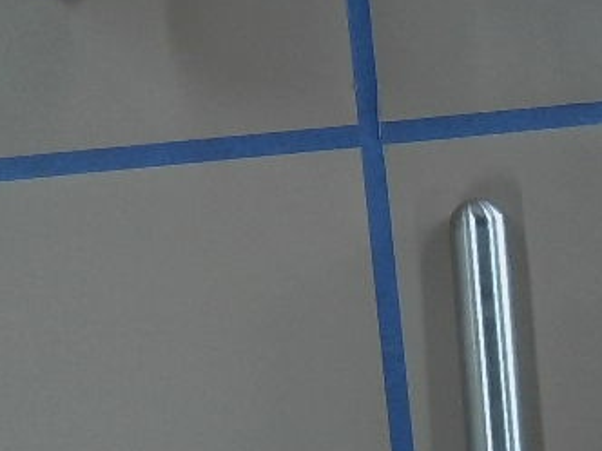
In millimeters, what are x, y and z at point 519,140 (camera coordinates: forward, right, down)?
(366, 95, -37)

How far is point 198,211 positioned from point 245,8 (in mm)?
89

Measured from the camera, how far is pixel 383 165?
366 millimetres

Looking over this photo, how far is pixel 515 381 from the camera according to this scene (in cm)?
35.5

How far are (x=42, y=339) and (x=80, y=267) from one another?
0.04 m

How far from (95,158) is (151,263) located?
0.166ft

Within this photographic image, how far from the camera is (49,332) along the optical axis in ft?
1.20

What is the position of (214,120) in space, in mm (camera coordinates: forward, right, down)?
(367, -37, -45)

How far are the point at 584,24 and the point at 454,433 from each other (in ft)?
0.62

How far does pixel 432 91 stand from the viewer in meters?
0.37

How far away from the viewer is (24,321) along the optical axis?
0.36 meters

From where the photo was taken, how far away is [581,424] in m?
0.36

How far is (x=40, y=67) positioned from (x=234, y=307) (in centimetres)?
13.0

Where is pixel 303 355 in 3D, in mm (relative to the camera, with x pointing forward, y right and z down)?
(364, 1, 57)

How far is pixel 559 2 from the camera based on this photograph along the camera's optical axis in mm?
368

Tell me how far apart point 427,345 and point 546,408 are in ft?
0.20

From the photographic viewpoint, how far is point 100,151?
36.7 cm

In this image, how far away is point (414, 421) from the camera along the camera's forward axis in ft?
1.19
